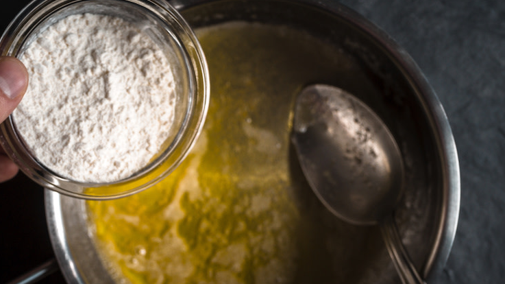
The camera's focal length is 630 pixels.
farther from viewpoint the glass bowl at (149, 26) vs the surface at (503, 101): surface at (503, 101)
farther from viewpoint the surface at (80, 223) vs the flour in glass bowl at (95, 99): surface at (80, 223)
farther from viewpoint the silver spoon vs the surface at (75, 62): silver spoon
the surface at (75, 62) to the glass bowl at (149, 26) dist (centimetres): 4
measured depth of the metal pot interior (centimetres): 31
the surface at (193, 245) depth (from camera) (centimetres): 32
